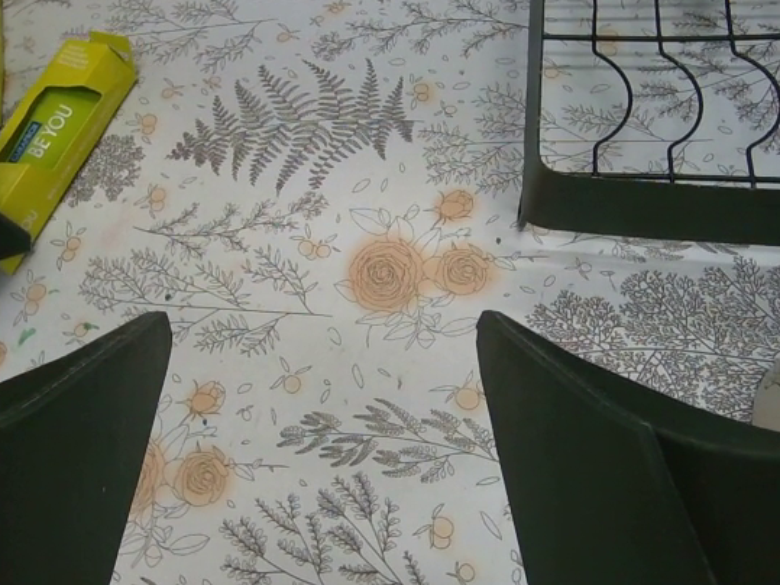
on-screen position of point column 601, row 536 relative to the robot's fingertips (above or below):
Below.
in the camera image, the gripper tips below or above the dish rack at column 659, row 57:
Below.
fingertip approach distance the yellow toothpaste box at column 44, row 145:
20 cm.
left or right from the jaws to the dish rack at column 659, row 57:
Right.
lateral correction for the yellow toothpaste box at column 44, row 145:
Left.
